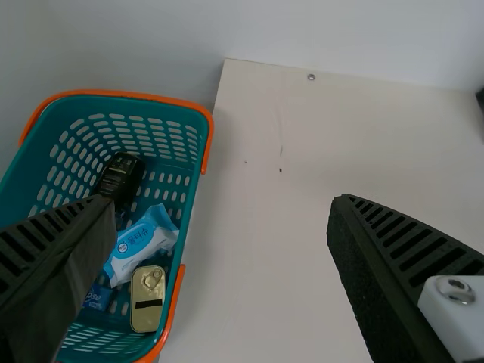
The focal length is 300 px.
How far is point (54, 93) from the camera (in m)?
0.577
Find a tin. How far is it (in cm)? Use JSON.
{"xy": [147, 296], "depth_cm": 47.9}
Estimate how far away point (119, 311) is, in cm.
50.8
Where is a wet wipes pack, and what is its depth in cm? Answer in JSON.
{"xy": [140, 242], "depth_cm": 50.6}
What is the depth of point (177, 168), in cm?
63.1
